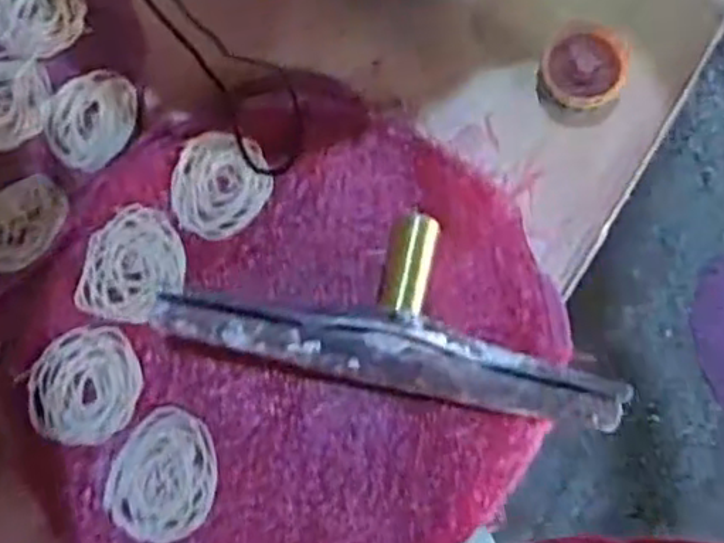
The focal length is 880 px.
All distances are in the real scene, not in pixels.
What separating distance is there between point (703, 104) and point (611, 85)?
1.171 meters

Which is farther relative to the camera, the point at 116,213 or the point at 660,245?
the point at 660,245

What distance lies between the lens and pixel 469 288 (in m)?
0.644

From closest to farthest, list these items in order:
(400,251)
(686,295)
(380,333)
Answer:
(380,333) < (400,251) < (686,295)

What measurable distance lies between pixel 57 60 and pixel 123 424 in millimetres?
298

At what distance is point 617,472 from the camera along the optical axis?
1.553 metres

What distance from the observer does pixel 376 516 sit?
24.15 inches

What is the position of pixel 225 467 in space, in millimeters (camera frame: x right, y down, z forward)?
(-95, 136, 629)

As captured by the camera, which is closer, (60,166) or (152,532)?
(152,532)

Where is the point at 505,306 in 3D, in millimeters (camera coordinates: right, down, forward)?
(105, 26, 639)

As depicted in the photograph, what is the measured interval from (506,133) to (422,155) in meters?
0.071

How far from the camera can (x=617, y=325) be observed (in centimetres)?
158.9

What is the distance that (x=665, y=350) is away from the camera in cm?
158.6

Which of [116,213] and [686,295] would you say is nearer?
[116,213]

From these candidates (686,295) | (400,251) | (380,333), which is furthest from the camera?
(686,295)

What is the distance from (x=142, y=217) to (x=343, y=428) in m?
0.219

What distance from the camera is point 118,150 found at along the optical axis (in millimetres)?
688

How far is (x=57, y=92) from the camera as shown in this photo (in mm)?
702

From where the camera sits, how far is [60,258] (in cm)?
66.2

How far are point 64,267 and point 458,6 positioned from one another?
375mm

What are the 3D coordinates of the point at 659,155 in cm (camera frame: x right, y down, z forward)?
(56.6, -22.0, 163.2)

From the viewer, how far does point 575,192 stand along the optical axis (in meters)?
0.668

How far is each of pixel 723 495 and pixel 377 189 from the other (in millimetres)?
1135
